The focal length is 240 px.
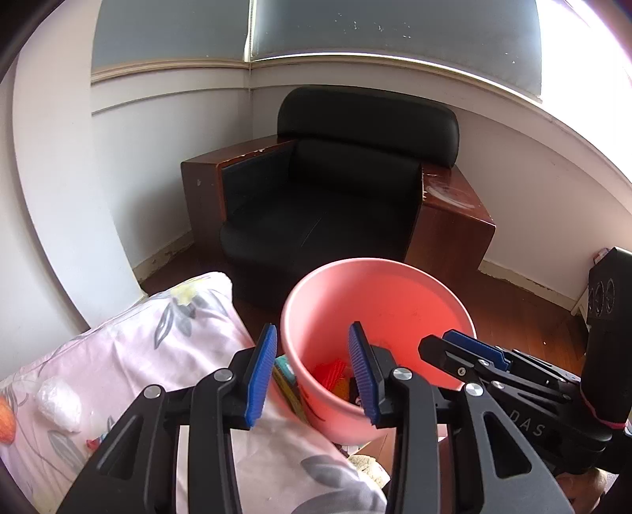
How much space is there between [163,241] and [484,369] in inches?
51.20

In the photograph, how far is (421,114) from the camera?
762 millimetres

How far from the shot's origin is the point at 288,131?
3.215 ft

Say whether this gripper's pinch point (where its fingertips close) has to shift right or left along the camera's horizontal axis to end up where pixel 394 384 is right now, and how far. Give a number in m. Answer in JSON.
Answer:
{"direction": "right", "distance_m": 0.028}

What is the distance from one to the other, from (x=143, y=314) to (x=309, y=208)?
2.162ft

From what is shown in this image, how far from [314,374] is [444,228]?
38.5 centimetres

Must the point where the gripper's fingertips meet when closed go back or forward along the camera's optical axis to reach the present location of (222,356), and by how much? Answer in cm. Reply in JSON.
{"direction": "forward", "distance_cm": 10.3}

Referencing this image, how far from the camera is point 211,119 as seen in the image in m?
1.028

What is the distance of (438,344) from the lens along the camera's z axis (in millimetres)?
138

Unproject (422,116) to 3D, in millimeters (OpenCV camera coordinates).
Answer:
(429, -603, 764)

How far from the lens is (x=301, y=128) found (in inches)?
37.55

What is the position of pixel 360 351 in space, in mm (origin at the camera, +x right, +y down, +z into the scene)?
(19, 35, 97)

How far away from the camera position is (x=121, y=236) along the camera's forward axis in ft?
2.694

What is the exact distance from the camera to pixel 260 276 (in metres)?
0.718

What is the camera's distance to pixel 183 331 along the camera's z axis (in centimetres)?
25.7

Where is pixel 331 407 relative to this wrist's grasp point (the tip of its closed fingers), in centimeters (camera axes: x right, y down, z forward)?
(1.4, 8.0, 4.7)

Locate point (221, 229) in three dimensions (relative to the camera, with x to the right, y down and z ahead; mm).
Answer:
(-295, -122, 726)

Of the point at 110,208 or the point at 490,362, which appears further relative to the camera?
the point at 110,208

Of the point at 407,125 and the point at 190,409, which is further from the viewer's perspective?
the point at 407,125

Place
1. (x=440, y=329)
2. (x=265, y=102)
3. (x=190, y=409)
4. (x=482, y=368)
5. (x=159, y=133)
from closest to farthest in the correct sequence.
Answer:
1. (x=190, y=409)
2. (x=482, y=368)
3. (x=440, y=329)
4. (x=159, y=133)
5. (x=265, y=102)

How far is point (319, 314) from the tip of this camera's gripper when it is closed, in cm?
20.0

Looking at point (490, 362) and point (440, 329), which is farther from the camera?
point (440, 329)

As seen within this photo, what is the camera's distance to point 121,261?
666mm

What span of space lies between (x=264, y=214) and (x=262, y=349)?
2.332ft

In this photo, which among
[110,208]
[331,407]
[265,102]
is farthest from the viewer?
[265,102]

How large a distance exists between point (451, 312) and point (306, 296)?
7.44 inches

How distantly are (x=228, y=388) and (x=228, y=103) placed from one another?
1.447 m
